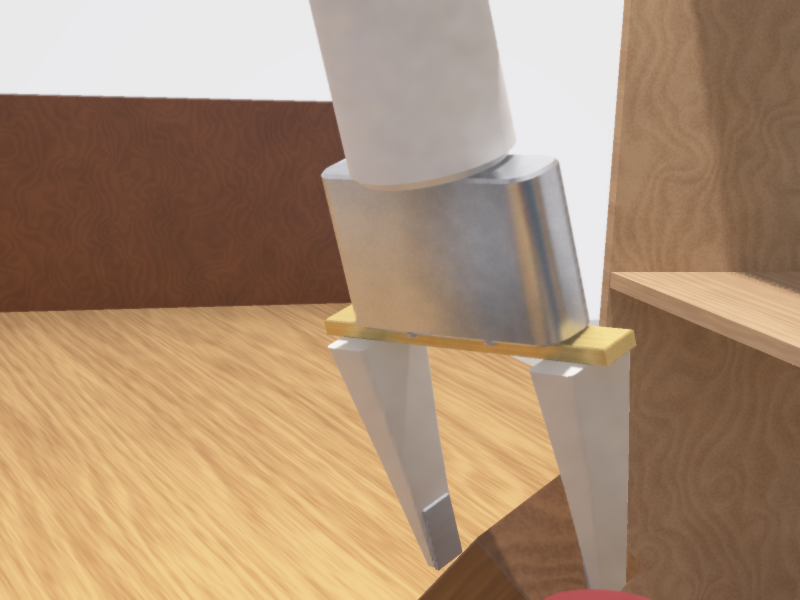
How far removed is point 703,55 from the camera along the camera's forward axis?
31.27 inches

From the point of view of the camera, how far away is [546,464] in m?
1.377

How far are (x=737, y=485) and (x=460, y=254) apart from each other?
325mm

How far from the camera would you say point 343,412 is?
150.3cm

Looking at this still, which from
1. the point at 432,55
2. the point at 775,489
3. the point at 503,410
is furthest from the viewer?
the point at 503,410

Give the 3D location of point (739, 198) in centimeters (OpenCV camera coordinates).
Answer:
(15.5, -4.6, 81.4)

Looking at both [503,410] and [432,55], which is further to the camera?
[503,410]

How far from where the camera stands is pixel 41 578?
1065mm

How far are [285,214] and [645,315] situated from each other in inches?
45.72

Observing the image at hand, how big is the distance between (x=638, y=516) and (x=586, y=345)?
29.1 cm

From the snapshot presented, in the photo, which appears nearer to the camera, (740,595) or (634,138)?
(634,138)

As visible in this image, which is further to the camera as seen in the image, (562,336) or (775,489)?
(775,489)

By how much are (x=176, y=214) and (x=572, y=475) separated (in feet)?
4.455

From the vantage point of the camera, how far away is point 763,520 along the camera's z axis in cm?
85.1

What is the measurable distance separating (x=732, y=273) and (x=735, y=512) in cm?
11.7

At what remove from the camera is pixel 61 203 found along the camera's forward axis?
1.838 meters

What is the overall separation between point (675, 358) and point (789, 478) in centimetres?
9.0

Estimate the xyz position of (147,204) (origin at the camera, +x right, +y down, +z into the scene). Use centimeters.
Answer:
(-26.5, -10.0, 187.6)

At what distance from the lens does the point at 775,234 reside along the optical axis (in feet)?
2.702

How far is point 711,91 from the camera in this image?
799mm

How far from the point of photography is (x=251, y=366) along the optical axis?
1654 mm

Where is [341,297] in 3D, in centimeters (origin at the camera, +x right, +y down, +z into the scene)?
(-6.5, -0.3, 198.8)

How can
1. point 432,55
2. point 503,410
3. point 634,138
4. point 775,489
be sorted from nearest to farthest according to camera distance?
point 432,55, point 634,138, point 775,489, point 503,410
